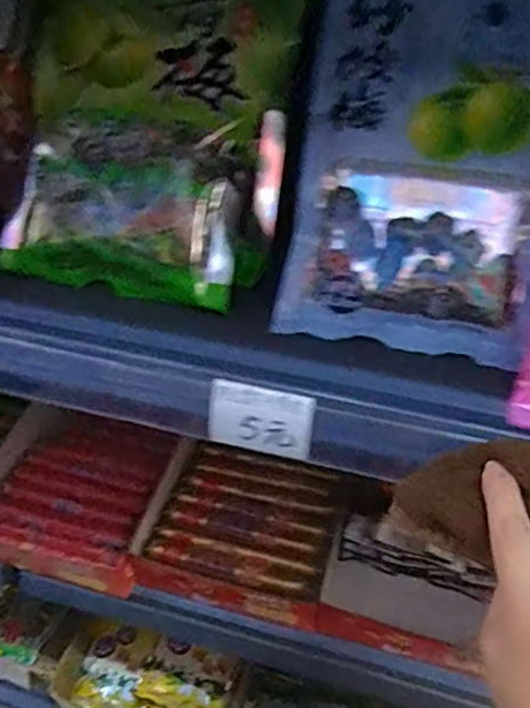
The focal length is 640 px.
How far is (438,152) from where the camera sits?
417 millimetres

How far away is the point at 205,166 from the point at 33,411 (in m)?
0.437

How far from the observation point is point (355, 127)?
1.394ft

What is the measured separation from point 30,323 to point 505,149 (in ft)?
1.054

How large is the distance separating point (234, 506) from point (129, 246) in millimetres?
361

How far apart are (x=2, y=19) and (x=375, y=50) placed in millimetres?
250

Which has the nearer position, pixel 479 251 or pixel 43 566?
pixel 479 251

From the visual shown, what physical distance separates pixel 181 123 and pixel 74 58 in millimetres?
95

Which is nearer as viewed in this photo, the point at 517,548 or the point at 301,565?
the point at 517,548

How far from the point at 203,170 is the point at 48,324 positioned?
0.465 ft

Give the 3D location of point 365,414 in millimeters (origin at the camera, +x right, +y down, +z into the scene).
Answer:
(59, 36, 376)

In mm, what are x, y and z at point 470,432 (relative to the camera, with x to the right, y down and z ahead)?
(117, 45, 364)

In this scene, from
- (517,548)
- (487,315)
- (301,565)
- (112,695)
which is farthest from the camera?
(112,695)

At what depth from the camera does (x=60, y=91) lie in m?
0.459

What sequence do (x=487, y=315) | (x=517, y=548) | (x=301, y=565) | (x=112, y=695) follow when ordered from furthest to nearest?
1. (x=112, y=695)
2. (x=301, y=565)
3. (x=487, y=315)
4. (x=517, y=548)

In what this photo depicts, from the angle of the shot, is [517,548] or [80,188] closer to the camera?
[517,548]

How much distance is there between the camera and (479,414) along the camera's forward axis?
0.369 metres

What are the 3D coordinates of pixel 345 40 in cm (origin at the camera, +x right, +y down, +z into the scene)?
(5.2, -20.0, 43.4)

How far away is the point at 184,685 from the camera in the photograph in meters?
0.803

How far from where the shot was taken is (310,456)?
390 mm

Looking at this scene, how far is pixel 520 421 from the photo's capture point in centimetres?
36.0

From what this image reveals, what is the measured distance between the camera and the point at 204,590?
63.2 centimetres

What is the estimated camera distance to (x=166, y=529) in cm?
66.7
